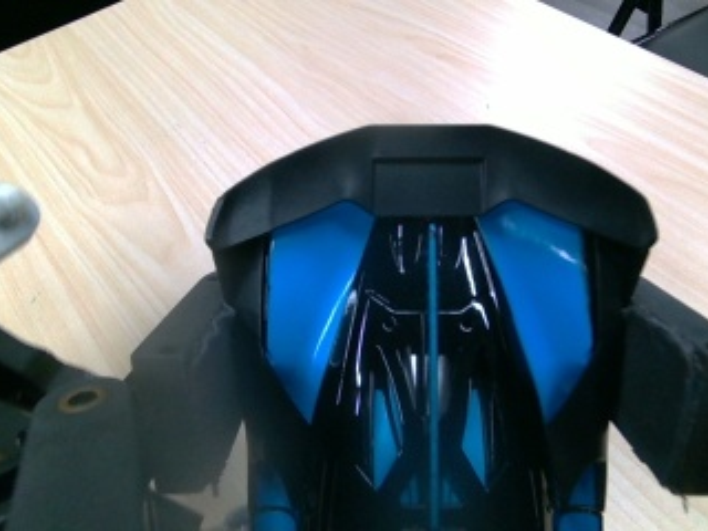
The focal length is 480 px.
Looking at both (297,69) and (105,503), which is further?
(297,69)

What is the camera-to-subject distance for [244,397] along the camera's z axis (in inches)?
3.18

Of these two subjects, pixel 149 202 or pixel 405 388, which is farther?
pixel 149 202

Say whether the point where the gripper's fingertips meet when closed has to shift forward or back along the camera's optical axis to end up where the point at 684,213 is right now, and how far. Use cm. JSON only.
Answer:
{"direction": "forward", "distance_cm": 15.0}

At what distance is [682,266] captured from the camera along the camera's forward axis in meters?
0.244

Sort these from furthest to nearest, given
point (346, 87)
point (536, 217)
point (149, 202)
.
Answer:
point (346, 87) > point (149, 202) > point (536, 217)

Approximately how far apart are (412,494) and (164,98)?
35.3 cm

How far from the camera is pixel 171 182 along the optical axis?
0.308 metres

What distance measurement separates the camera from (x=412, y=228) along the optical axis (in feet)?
0.251

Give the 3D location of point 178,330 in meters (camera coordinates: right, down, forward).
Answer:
(-0.026, 0.010, 0.073)

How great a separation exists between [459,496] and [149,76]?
38.8 cm

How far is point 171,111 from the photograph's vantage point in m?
0.347

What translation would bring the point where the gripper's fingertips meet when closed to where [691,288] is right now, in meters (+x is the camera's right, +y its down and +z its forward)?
(0.158, 0.005, 0.124)

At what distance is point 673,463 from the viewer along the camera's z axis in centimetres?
6.6

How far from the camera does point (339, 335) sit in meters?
0.078

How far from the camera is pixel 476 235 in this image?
7.5cm

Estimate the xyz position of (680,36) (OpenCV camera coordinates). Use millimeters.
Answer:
(484, -340, 687)

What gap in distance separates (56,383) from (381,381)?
92mm

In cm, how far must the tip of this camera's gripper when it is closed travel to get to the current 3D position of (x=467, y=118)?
24.0

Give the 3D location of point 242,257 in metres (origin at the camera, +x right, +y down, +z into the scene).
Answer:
(-0.018, -0.001, 0.079)

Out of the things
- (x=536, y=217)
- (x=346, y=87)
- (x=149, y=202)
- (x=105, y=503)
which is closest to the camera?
(x=105, y=503)

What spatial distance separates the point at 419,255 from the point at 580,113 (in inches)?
11.47

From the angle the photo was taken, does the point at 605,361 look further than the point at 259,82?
No

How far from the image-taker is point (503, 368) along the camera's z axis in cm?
7.8

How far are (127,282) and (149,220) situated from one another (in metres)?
0.043

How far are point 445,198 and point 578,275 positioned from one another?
24mm

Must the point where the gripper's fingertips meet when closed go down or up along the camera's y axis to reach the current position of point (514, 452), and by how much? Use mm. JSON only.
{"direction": "down", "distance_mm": 24}
